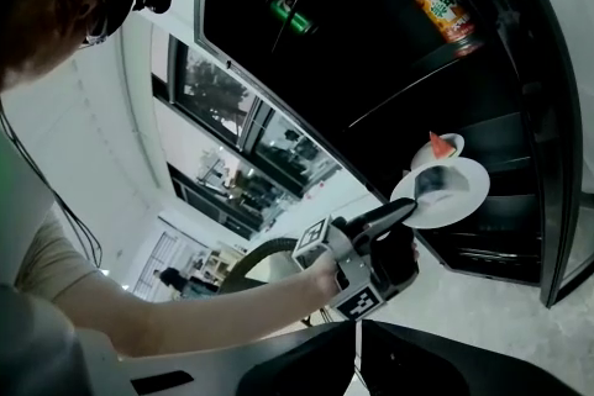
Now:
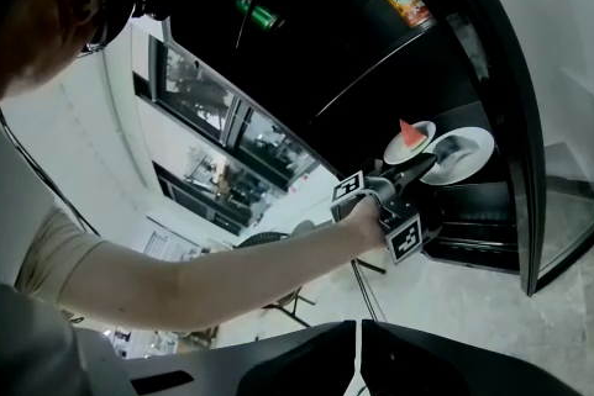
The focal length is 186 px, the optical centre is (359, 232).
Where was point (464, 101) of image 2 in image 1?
[491, 115]
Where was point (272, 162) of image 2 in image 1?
[286, 168]
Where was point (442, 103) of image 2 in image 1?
[469, 117]
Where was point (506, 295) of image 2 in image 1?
[525, 306]
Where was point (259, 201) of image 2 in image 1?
[271, 207]
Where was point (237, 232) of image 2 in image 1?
[248, 236]
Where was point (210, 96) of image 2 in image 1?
[226, 102]
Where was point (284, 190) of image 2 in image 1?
[299, 196]
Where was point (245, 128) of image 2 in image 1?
[262, 134]
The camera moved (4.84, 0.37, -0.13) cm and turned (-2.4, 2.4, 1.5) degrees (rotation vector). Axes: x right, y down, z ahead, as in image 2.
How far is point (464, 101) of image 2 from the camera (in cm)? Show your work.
Same point in image 1: (491, 115)
Lens distortion: too large to triangulate
Depth by eye ~ 35.5 cm
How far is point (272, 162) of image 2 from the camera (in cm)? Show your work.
Same point in image 1: (286, 168)
Lens distortion: too large to triangulate
Depth by eye ~ 153.0 cm
